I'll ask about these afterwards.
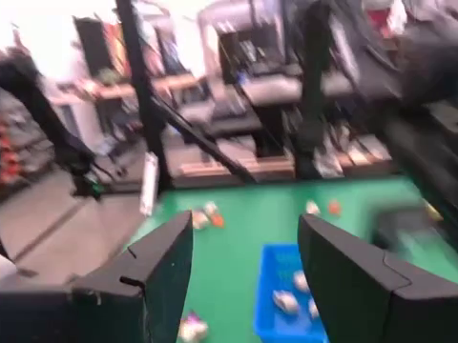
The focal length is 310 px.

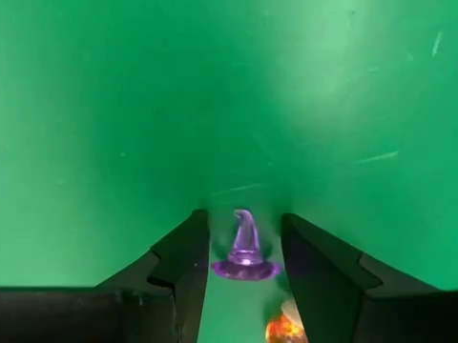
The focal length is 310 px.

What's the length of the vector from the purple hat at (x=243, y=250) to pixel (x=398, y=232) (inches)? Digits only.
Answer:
2.1
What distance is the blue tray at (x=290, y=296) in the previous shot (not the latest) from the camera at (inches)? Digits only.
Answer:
15.5
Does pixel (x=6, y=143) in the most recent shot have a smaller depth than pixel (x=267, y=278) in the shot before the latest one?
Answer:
yes
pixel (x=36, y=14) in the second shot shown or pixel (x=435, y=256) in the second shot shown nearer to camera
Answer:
pixel (x=36, y=14) in the second shot shown
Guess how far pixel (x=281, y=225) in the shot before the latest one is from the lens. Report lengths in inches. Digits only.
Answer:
22.4
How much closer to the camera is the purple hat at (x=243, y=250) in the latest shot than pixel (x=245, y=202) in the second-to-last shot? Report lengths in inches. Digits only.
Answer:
22.0
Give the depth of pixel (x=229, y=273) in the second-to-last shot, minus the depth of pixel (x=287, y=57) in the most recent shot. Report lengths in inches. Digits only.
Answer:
14.8
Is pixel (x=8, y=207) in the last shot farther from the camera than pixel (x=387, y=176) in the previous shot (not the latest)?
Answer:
no
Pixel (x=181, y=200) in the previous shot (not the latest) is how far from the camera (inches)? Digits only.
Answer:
27.9
